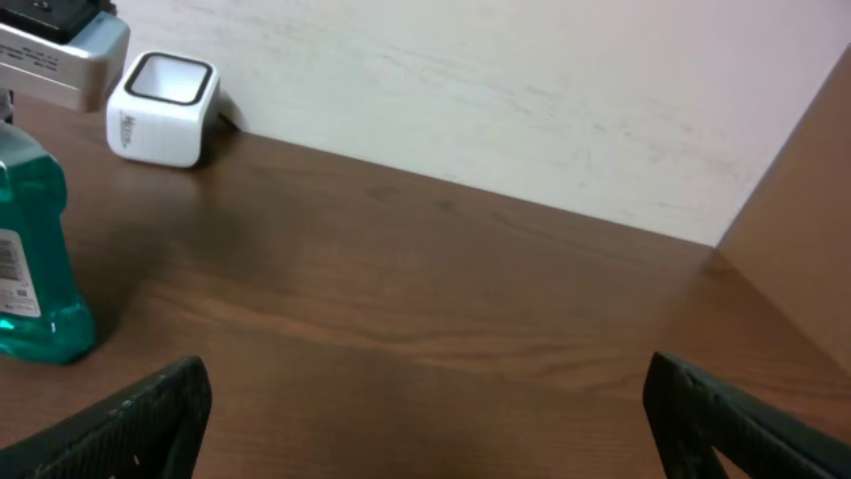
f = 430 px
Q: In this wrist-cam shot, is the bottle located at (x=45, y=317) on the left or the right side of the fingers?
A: Left.
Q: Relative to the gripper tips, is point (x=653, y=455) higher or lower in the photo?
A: Lower.
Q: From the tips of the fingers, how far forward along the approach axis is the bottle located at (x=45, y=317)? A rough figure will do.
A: 0.11 metres.
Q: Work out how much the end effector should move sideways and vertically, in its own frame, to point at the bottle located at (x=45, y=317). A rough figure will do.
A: 0.20 metres left; 0.06 metres down.
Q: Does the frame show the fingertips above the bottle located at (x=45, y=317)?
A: No.
